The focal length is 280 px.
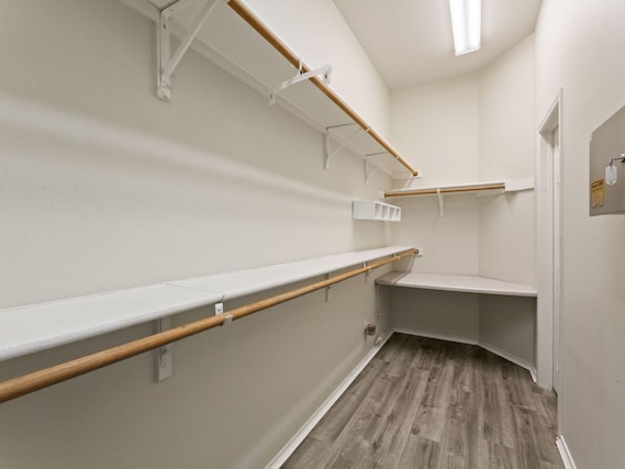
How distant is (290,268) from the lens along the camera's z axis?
1306 millimetres

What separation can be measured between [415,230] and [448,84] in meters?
1.62

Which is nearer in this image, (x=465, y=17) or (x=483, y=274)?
(x=465, y=17)

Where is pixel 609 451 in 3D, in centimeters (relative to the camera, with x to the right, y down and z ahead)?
(107, 79, 94)

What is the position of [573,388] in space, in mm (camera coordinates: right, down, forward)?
(1281, 753, 1285)

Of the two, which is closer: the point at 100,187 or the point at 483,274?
the point at 100,187

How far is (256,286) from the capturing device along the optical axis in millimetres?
926

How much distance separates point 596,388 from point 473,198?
2.12m

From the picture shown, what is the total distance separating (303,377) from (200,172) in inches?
49.7

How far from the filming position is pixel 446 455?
1.46 m

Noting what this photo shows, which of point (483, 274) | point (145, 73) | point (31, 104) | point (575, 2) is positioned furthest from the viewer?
point (483, 274)

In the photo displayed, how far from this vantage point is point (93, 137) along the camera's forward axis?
779 millimetres

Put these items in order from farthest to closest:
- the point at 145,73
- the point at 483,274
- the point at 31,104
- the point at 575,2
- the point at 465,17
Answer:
the point at 483,274, the point at 465,17, the point at 575,2, the point at 145,73, the point at 31,104

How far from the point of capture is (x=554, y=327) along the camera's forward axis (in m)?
1.98

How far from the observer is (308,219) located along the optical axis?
166 centimetres

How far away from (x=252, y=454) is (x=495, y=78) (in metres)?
3.48

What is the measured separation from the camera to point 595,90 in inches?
41.9

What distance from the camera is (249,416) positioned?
126cm

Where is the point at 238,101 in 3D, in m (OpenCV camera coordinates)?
(-0.31, -0.56, 1.20)

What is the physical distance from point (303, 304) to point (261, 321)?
0.35m

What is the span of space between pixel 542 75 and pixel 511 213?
1098mm

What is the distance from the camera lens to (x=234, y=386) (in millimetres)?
1187

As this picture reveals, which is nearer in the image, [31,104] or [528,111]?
[31,104]
